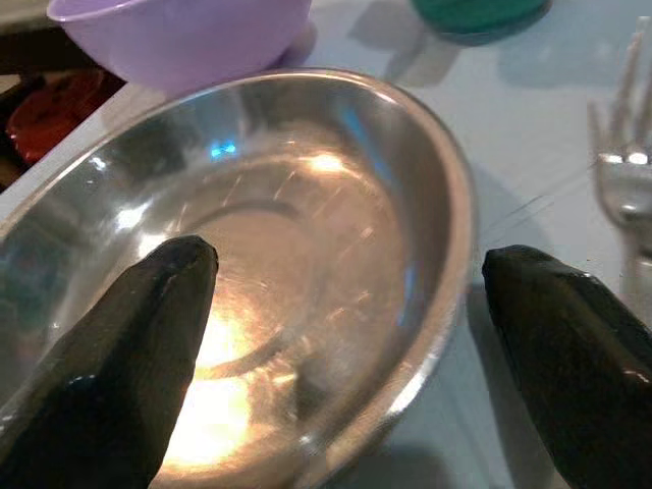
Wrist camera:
How far from the camera would you say the spot at pixel column 593, row 90 is in metres?
0.148

Need to know the nearer one: the spot at pixel column 572, row 33 or the fork located at column 621, row 172.
fork located at column 621, row 172

Is it the case that the spot at pixel column 323, row 170 lies farther from the camera than the spot at pixel column 127, row 460? Return a boolean.
true

